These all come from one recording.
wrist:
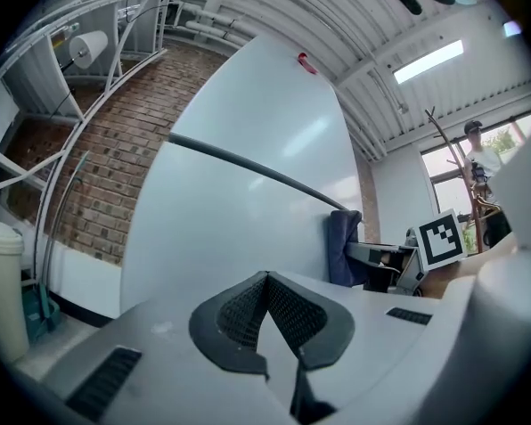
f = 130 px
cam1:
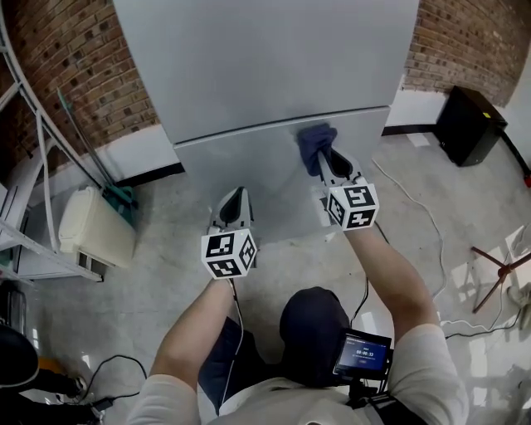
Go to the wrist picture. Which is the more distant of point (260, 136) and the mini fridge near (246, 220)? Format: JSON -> {"value": "point (260, 136)"}
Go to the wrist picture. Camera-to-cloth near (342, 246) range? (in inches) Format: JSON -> {"value_in": 8.7}
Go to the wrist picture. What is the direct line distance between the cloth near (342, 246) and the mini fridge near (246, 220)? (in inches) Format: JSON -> {"value_in": 7.1}
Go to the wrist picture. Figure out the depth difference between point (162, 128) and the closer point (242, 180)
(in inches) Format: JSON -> {"value_in": 18.4}
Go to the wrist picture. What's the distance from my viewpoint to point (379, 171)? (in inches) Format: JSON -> {"value_in": 94.0}
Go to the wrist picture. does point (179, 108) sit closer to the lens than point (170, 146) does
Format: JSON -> {"value": false}
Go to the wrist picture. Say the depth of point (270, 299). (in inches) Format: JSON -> {"value_in": 4.0}
